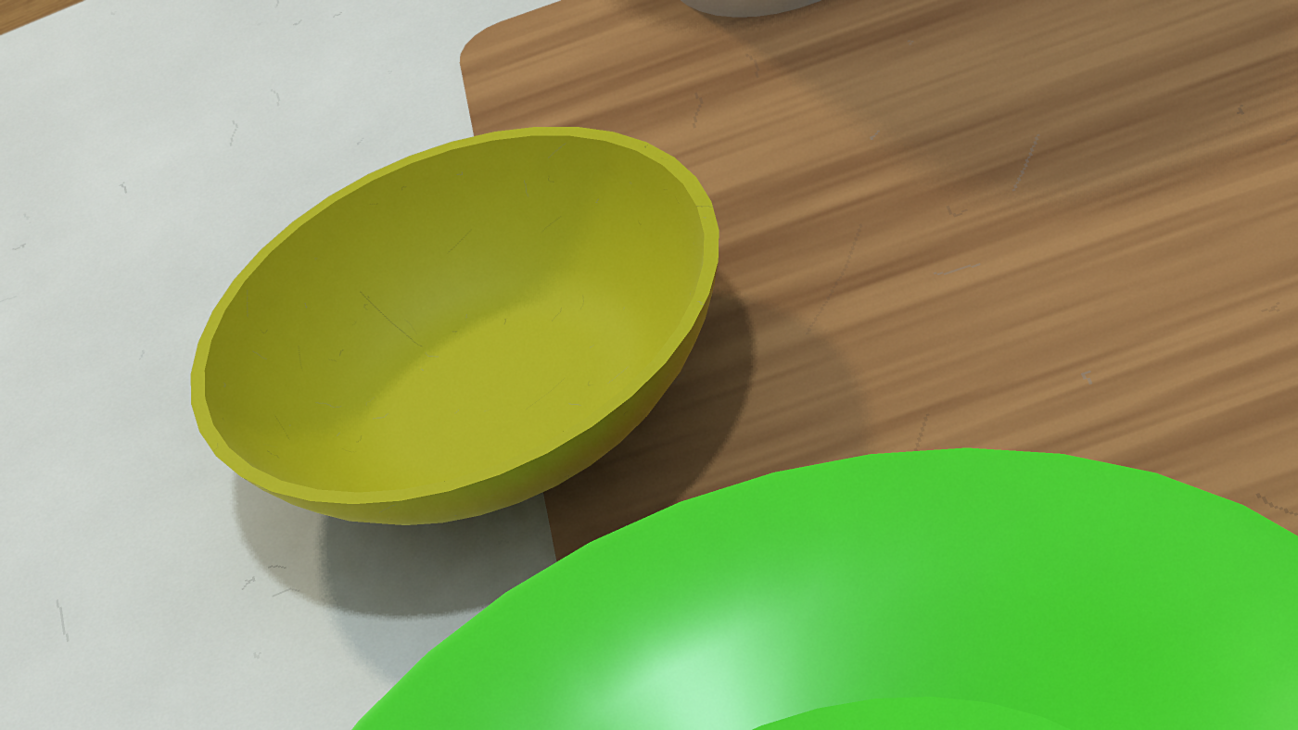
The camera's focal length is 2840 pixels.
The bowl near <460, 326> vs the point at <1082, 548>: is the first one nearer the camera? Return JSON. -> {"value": false}
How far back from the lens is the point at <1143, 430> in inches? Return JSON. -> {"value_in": 20.3}
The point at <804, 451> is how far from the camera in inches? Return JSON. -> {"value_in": 21.2}
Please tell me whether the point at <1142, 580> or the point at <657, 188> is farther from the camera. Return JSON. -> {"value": "point at <657, 188>"}
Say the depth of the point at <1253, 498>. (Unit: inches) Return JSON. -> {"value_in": 19.5}
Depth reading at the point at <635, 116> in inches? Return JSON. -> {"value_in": 25.2}
